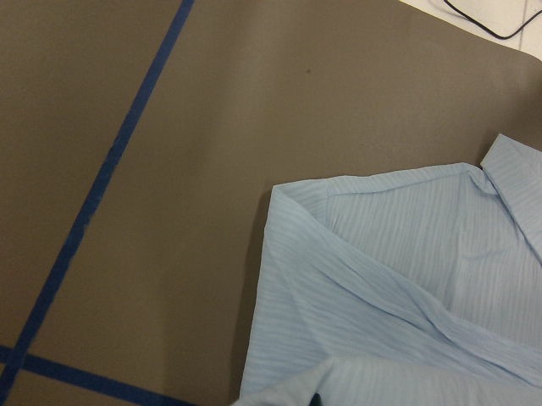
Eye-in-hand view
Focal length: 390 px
Need to know if the surface at (229, 150) is further from the camera than the surface at (136, 375).
(1) Yes (2) No

(1)

Between the surface at (514, 56) and the surface at (115, 300), which is at greater depth?
(1) the surface at (514, 56) (2) the surface at (115, 300)

(1)

Please give distance of the surface at (179, 67) from the surface at (136, 375).
(1) 2.0 inches (2) 4.4 inches (3) 20.1 inches (4) 9.4 inches

(4)

